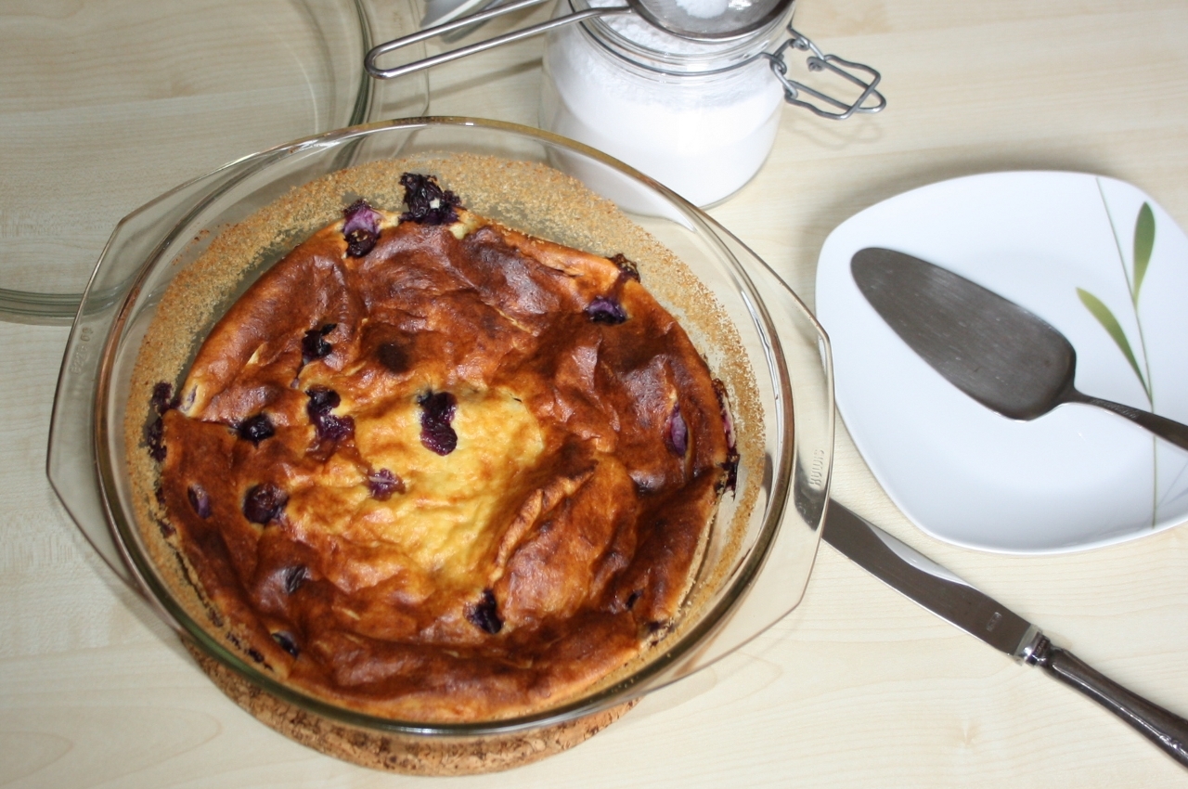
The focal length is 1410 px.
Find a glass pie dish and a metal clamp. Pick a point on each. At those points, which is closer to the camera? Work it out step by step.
Glass pie dish: at (743, 516), depth ≈ 49.7 cm
Metal clamp: at (822, 66), depth ≈ 55.6 cm
Comparison: 49.7 < 55.6
Closer: glass pie dish
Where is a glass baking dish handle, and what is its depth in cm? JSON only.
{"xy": [89, 355], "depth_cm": 48.6}
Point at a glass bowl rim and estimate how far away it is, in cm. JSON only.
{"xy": [442, 729], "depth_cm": 42.6}
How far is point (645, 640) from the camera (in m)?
0.47
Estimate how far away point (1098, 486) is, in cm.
56.4
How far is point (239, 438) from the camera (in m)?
0.50
